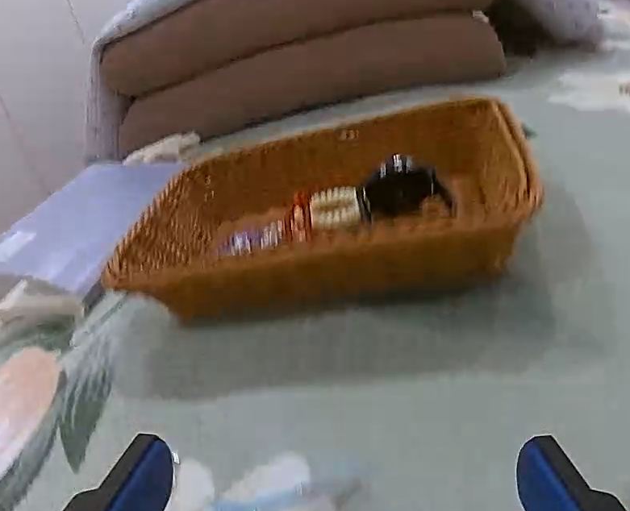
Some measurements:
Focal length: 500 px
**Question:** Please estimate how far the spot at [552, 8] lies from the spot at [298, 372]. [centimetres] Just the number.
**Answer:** 66.0

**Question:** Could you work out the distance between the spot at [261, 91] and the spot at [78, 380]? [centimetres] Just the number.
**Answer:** 50.0

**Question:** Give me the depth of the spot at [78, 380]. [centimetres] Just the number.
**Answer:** 34.0

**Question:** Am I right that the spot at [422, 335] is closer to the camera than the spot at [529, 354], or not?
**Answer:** nope

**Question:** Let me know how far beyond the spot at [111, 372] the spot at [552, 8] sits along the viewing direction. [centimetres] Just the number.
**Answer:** 28.0

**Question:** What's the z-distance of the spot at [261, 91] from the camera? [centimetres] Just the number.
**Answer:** 70.1

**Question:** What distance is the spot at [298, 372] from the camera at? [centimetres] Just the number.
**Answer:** 27.9

